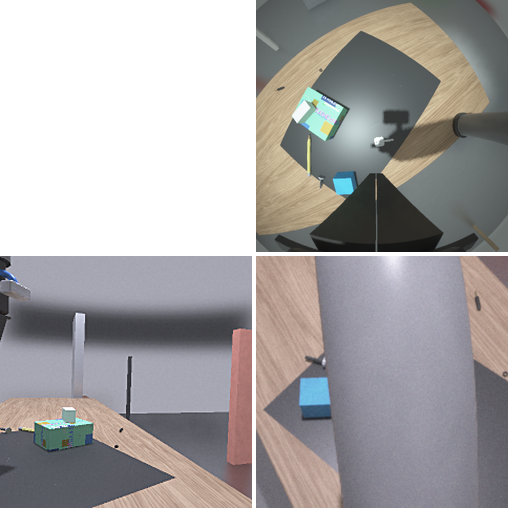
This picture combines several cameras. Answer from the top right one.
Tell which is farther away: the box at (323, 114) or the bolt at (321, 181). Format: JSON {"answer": "bolt"}
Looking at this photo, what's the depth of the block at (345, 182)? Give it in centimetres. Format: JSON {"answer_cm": 29.2}
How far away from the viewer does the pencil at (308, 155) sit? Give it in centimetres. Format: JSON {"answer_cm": 32.4}
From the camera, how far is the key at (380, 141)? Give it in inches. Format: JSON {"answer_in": 13.7}
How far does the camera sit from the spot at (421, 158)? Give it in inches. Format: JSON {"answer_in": 14.3}
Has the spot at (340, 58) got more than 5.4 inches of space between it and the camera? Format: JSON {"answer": true}
